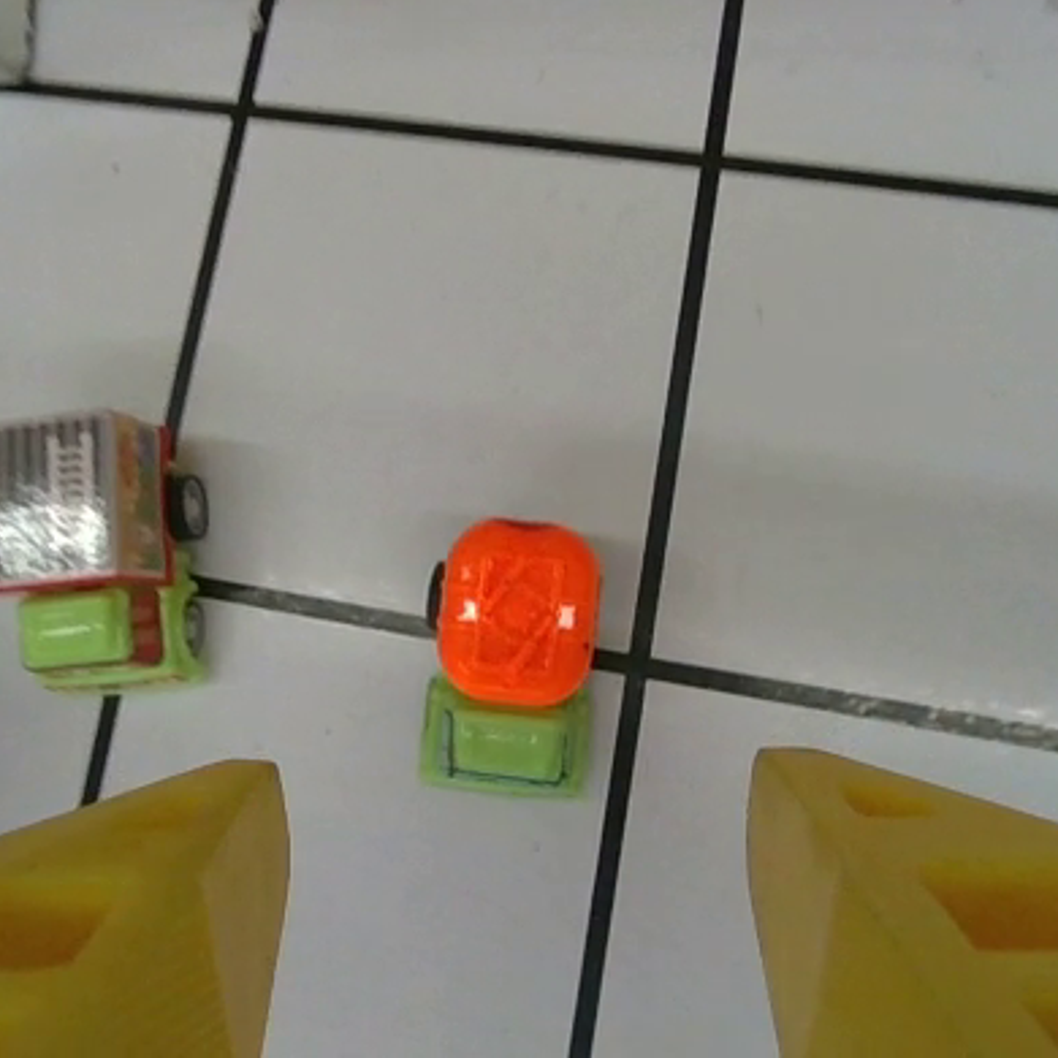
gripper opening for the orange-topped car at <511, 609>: 0.9 in
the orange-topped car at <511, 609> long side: 1.7 in
